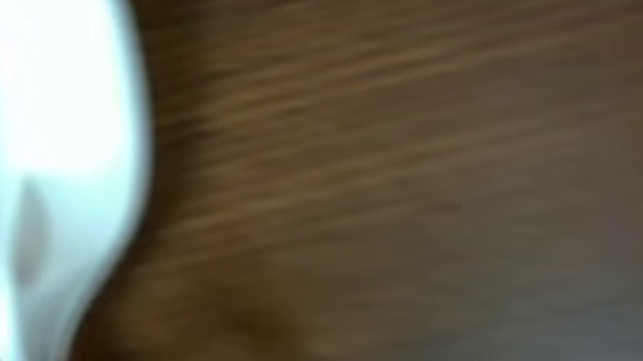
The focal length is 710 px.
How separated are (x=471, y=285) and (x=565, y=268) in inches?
0.55

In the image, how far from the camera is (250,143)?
10.2cm

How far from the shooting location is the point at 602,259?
0.375 feet

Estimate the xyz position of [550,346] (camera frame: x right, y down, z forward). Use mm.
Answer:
(33, 25, 115)

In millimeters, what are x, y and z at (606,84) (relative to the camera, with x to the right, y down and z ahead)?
(39, -13, 110)

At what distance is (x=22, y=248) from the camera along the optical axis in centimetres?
9.5

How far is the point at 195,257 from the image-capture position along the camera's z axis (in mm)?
103

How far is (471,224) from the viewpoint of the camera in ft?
0.36

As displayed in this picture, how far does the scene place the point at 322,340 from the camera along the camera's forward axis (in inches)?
4.27

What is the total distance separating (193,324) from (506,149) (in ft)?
0.17

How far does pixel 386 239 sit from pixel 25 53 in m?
0.06

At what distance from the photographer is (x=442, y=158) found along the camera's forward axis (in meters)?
0.11

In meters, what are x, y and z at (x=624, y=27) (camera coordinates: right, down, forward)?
(0.041, -0.021, 0.110)

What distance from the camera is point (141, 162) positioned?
3.83 inches

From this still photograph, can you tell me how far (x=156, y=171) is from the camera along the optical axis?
0.10m

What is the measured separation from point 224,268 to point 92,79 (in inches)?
1.31

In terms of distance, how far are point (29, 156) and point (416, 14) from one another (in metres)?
0.06
